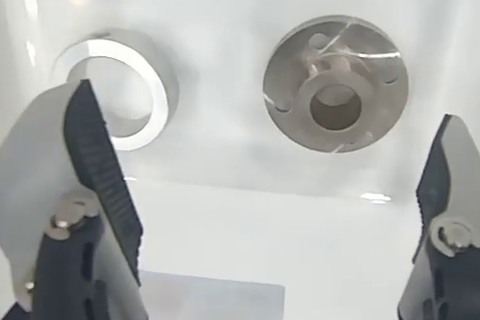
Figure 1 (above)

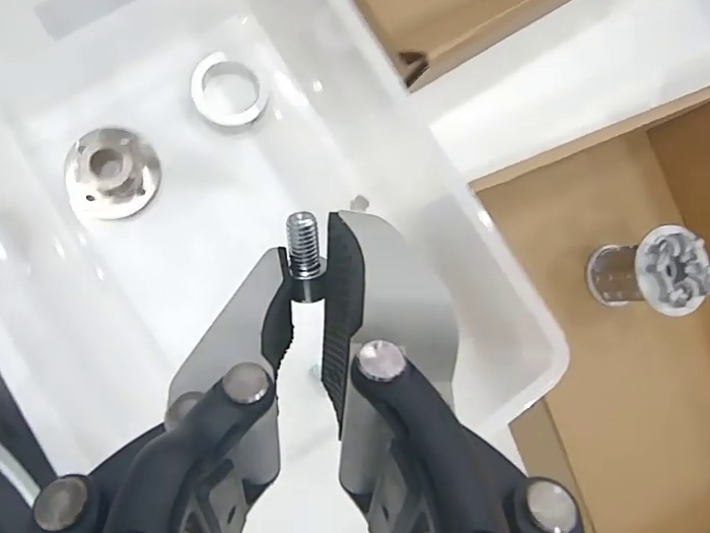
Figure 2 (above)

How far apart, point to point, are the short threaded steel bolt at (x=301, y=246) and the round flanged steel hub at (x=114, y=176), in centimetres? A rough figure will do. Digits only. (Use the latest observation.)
22
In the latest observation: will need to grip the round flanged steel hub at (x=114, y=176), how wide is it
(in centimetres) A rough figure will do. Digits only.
6
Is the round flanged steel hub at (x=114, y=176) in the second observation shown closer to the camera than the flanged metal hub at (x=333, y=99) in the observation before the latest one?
nope
